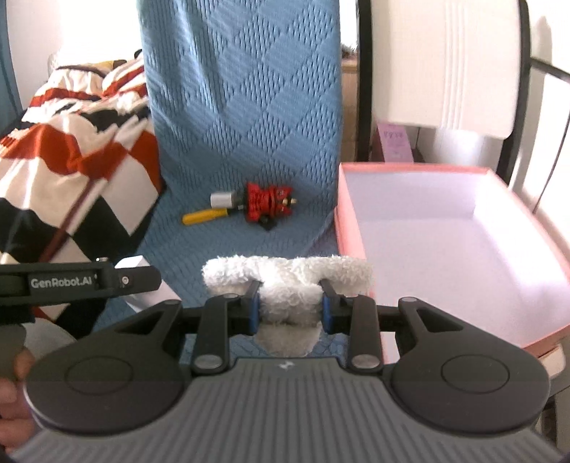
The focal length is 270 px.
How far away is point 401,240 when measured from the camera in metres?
0.428

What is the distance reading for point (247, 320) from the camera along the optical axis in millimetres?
90

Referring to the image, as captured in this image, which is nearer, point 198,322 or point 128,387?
point 128,387

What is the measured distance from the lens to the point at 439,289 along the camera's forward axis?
0.356 m

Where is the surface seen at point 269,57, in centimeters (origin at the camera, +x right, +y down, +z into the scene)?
(-2.5, -26.8, 34.7)

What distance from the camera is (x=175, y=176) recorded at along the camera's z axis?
0.499 metres

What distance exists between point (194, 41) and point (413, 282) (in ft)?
1.726

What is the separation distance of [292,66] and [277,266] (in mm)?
348

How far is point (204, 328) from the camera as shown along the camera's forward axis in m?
0.072

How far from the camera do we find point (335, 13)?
0.283m

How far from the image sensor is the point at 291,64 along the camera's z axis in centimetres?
34.8

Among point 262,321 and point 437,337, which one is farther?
point 262,321

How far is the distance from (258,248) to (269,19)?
0.370 meters

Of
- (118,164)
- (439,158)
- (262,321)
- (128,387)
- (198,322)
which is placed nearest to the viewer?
(128,387)

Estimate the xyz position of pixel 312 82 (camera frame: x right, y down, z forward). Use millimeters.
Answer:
(42, -226, 359)

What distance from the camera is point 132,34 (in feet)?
3.695

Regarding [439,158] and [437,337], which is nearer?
[437,337]

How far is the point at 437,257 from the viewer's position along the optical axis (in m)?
0.399

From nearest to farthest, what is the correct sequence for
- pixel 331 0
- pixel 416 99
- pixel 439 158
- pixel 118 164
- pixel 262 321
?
pixel 262 321 < pixel 331 0 < pixel 416 99 < pixel 118 164 < pixel 439 158

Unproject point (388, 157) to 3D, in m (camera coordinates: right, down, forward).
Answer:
(0.461, -0.328, 1.092)

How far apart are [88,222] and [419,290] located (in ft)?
1.763

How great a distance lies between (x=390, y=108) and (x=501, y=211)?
0.844 feet

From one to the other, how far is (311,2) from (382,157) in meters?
0.925
